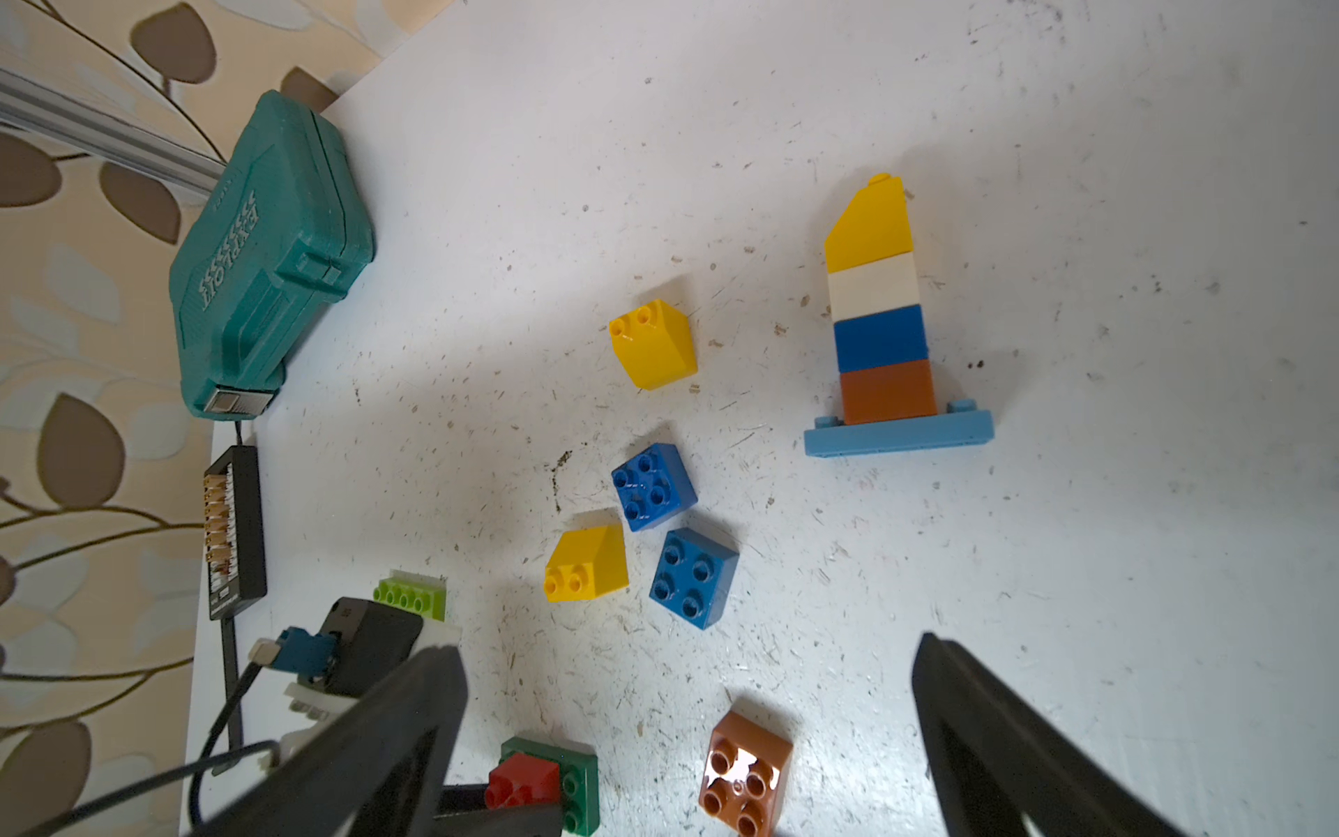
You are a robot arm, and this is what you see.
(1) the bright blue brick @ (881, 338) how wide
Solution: 0.7 inches
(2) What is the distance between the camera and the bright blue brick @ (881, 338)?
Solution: 7.0 inches
